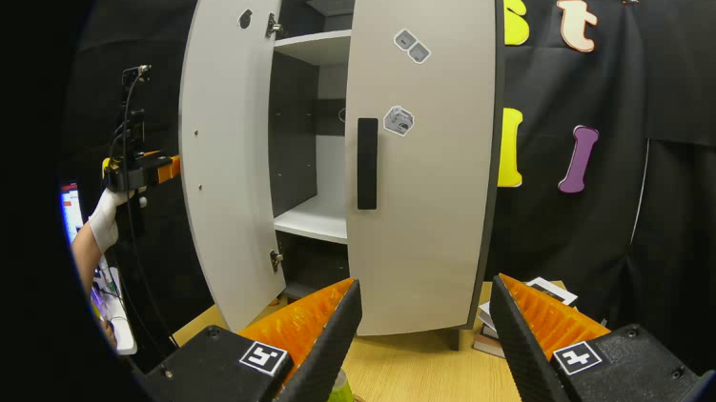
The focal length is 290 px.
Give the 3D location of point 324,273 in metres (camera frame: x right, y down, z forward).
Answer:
(-0.103, 0.236, 0.805)

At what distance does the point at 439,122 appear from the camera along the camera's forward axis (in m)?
0.412

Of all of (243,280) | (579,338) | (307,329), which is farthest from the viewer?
(243,280)

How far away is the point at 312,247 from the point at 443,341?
1.558 feet

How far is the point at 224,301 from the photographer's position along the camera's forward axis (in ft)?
1.625

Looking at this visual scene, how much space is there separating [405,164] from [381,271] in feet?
0.679

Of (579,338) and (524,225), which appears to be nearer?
(579,338)

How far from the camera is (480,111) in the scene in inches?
15.89

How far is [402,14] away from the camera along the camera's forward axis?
0.352 meters

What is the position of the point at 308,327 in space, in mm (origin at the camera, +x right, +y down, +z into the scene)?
(-24, 60, 110)

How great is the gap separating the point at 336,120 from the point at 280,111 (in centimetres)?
20.6

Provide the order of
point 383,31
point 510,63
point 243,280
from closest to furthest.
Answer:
point 383,31 → point 243,280 → point 510,63

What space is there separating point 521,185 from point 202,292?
1.236 m

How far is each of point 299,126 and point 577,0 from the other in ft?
3.934

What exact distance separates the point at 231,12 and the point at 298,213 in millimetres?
561

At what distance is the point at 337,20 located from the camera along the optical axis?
66.4cm

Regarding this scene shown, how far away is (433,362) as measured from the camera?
1.869ft

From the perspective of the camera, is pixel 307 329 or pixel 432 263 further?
pixel 432 263

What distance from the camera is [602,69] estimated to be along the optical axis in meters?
0.657

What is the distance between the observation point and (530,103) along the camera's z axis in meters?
0.813

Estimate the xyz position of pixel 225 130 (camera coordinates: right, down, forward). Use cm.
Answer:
(-25.5, -13.9, 47.7)

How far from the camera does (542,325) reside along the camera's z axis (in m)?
0.086

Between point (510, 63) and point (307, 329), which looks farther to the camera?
point (510, 63)
